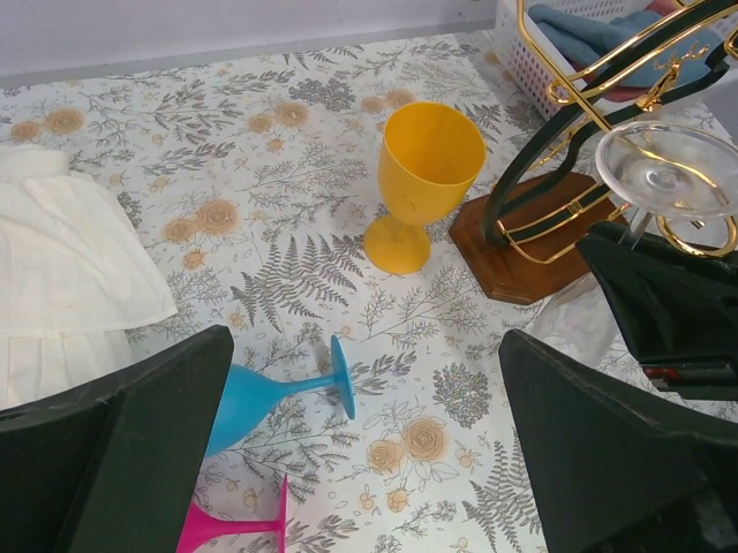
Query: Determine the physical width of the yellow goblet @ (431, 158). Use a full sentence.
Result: The estimated width of the yellow goblet @ (431, 158) is 7.0 cm.
